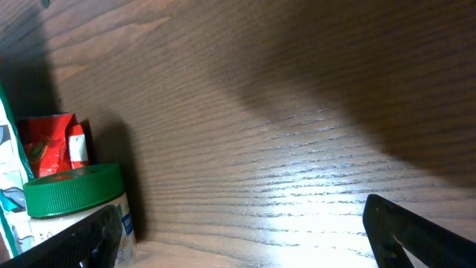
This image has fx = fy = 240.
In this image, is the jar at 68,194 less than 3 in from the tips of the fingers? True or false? False
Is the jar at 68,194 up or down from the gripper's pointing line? Down
